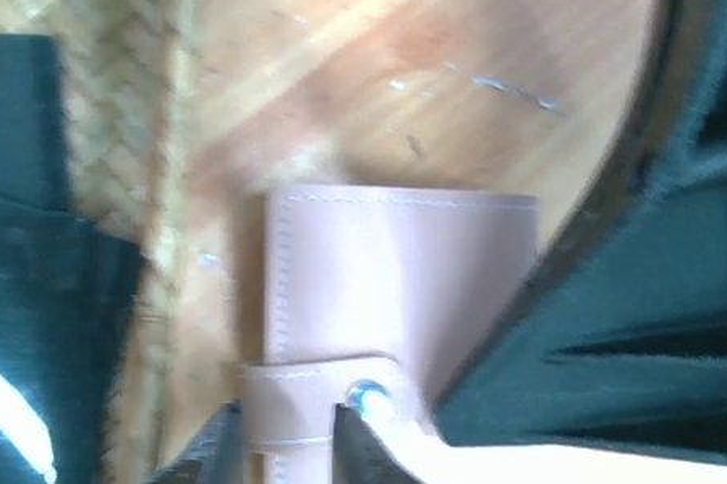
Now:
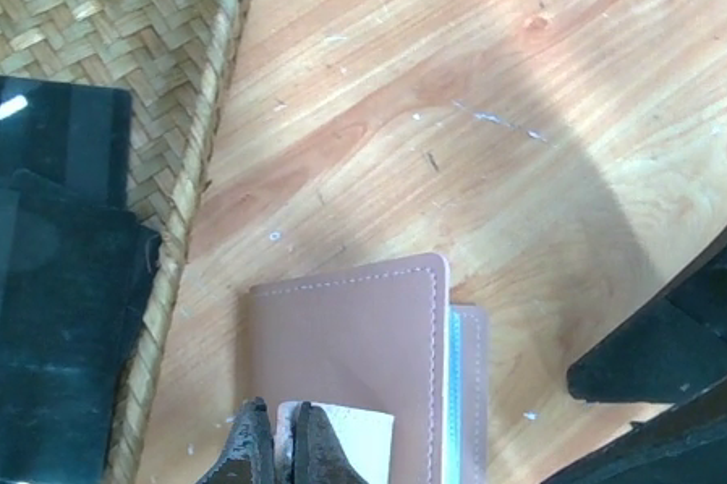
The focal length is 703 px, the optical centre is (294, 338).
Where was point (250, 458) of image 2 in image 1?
on the gripper
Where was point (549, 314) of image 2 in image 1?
hidden
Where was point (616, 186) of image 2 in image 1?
hidden
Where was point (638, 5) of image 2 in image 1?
out of view
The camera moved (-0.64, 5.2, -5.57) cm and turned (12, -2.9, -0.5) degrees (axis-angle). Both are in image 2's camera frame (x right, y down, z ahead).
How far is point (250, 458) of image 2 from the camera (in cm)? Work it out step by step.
In image 1: it moves with the camera, so can't triangulate
Estimated depth ≈ 10.9 cm
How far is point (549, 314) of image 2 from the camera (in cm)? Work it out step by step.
In image 1: hidden, so can't triangulate
Estimated depth ≈ 25.6 cm
